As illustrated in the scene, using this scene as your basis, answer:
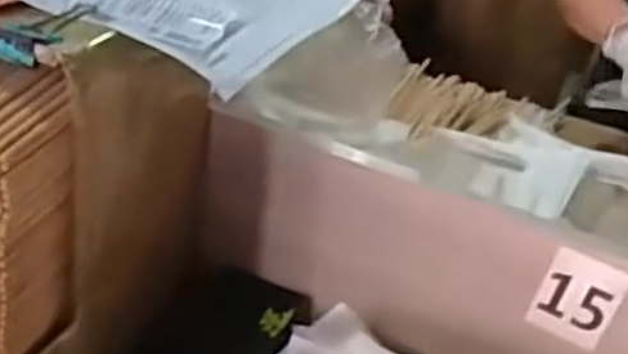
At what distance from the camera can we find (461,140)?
0.798m

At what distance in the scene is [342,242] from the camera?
0.664m

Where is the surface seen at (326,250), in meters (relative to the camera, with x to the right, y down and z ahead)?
(0.009, 0.058, 0.671)

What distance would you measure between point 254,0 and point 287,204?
6.45 inches

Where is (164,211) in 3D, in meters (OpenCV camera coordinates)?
(-0.111, 0.026, 0.620)

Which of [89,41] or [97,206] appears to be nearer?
[89,41]

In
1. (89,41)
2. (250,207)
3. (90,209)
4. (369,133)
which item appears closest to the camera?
(89,41)

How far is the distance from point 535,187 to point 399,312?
203 millimetres

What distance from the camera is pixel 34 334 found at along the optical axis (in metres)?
0.510

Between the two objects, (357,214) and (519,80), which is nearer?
(357,214)

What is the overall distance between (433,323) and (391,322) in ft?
0.104

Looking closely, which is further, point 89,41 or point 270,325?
point 270,325

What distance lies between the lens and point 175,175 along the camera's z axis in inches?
24.56

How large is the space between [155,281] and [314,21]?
226 millimetres

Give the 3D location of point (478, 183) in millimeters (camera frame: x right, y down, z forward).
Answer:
(149, 6, 799)

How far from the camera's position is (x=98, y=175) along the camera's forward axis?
513mm

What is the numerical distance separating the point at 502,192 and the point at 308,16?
30.0cm

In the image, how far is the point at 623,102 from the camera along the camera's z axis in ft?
3.382

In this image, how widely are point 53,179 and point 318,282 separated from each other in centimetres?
26.6

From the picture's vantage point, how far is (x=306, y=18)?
0.588 metres

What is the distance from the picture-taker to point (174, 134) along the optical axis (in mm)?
605

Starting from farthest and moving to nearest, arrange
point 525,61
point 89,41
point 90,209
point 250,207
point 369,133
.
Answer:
point 525,61 → point 369,133 → point 250,207 → point 90,209 → point 89,41

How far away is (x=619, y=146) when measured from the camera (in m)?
1.095
